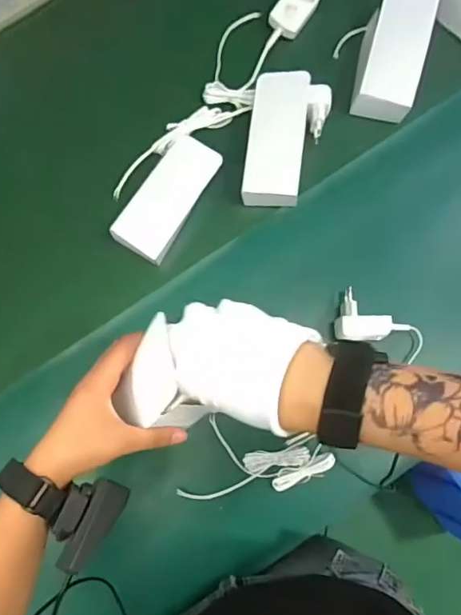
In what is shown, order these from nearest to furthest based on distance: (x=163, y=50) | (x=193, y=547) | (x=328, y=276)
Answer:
(x=193, y=547) < (x=328, y=276) < (x=163, y=50)

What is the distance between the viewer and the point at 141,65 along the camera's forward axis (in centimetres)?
79.7

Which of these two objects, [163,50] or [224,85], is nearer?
[224,85]

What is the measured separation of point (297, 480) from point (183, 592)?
0.184 m

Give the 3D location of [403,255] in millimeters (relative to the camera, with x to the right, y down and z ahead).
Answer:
(216, -61, 646)

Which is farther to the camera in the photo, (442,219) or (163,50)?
(163,50)

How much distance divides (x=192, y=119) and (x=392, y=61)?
0.805 feet

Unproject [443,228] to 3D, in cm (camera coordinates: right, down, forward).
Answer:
(26.7, -9.5, 65.3)

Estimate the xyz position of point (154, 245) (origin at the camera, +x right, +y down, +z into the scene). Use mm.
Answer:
(-90, -69, 586)

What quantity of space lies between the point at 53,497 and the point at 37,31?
2.091 ft

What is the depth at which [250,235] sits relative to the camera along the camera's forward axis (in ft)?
2.024

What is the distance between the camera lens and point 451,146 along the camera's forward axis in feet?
2.211

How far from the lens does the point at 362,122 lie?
26.13 inches

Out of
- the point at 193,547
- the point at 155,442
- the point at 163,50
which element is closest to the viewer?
the point at 155,442

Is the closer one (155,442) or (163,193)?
(155,442)

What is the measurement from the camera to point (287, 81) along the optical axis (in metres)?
0.605

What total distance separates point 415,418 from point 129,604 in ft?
1.449

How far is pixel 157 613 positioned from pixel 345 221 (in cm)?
52.0

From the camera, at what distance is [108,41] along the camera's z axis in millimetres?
763

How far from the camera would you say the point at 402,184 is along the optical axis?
0.665 metres

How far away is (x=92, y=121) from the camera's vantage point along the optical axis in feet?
2.555

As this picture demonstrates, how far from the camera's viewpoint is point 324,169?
0.647 metres

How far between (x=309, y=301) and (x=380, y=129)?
24.2 centimetres
